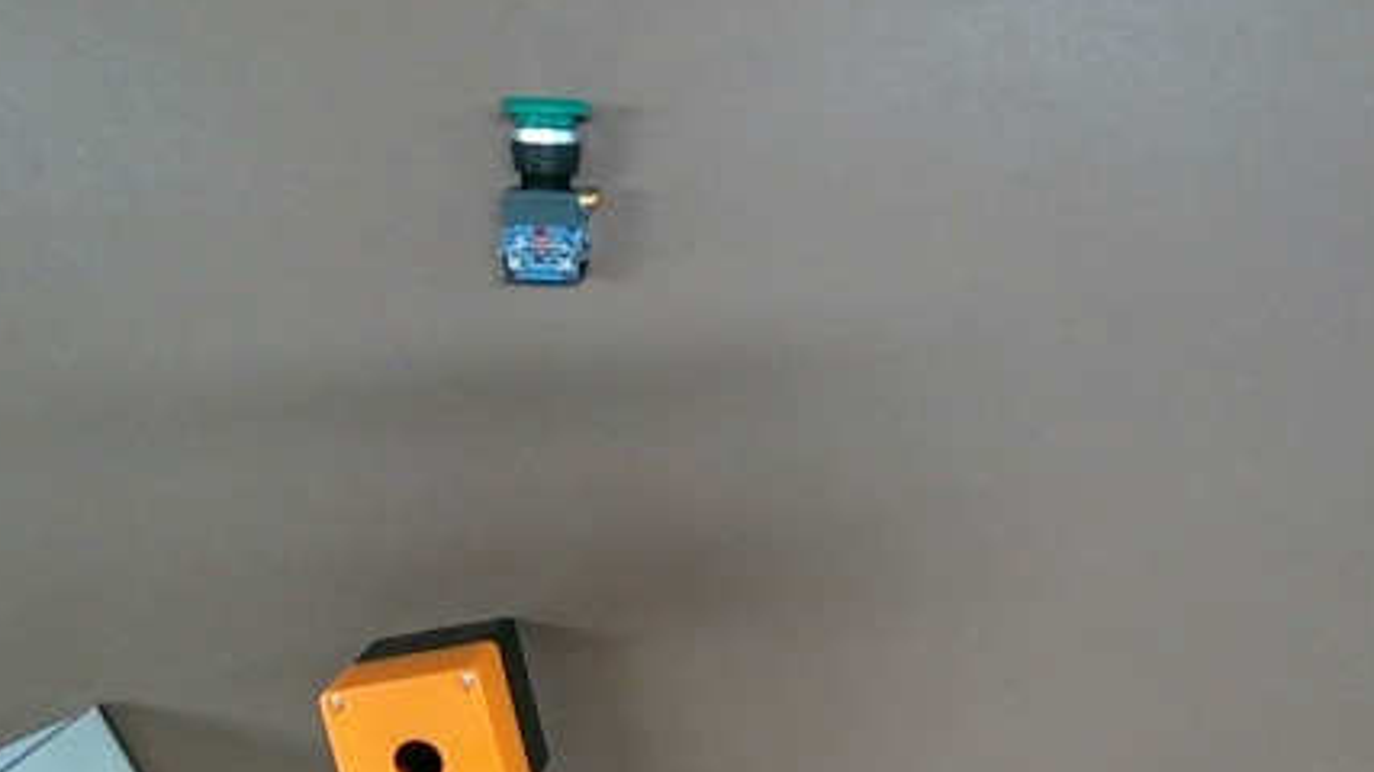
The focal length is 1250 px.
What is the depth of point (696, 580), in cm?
58.9
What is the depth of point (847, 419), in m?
0.57
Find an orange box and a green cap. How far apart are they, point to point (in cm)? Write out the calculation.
Orange box: at (432, 731), depth ≈ 53.9 cm
Green cap: at (561, 114), depth ≈ 52.7 cm
Offset in the image plane ≈ 27.2 cm
Depth offset = 53.9 − 52.7 = 1.2 cm
Distance = √(offset in the image plane² + depth offset²) = √(27.2² + 1.2²) = 27.2 cm
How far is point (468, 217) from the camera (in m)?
0.56
